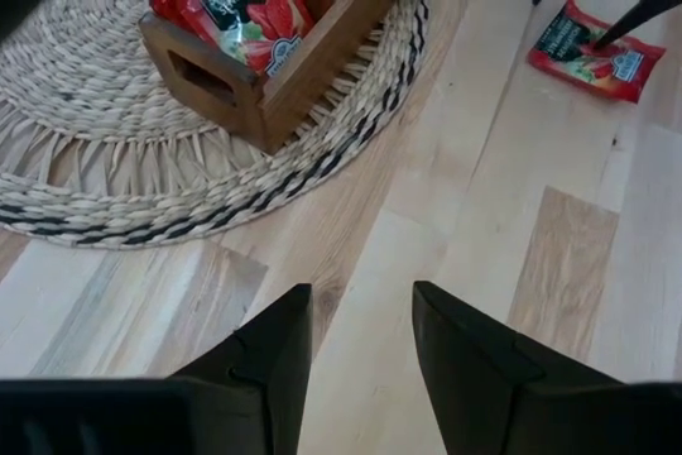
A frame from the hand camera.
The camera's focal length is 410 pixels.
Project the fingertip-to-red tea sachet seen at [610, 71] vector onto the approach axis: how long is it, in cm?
19.6cm

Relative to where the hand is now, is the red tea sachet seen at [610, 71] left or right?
right

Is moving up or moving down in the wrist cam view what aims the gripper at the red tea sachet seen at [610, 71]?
up

